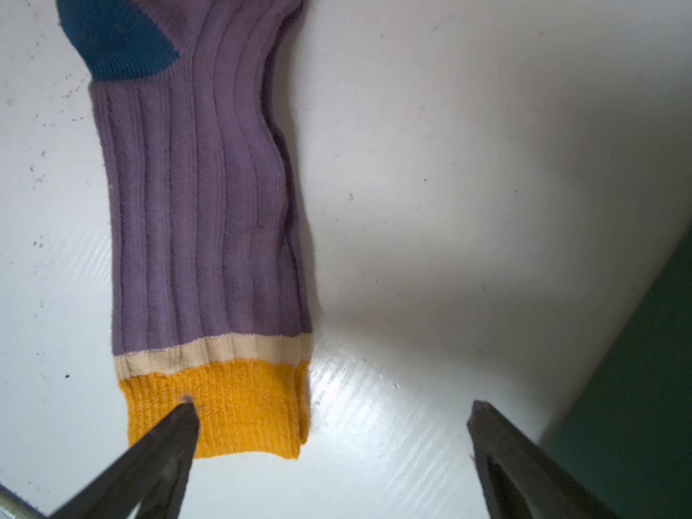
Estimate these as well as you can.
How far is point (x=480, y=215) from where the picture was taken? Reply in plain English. From where the picture was taken, point (x=480, y=215) is about 5.4 inches away.
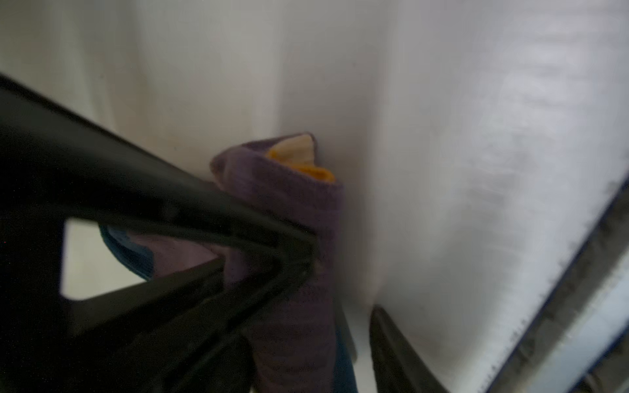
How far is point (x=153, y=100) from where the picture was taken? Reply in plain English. From where the picture was taken, point (x=153, y=100) is about 4.5 inches away.
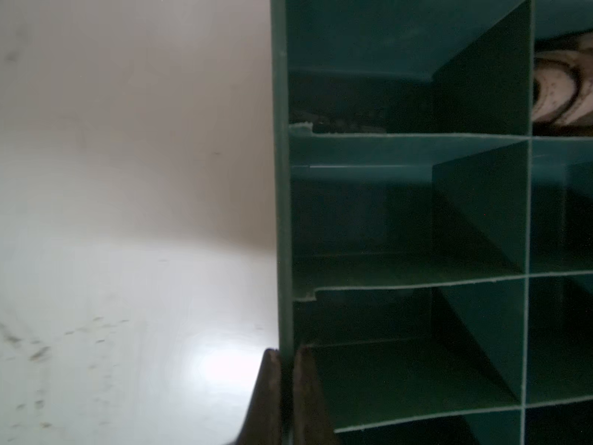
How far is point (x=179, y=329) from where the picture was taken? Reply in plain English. From where the picture was taken, point (x=179, y=329) is about 6.4 inches away.
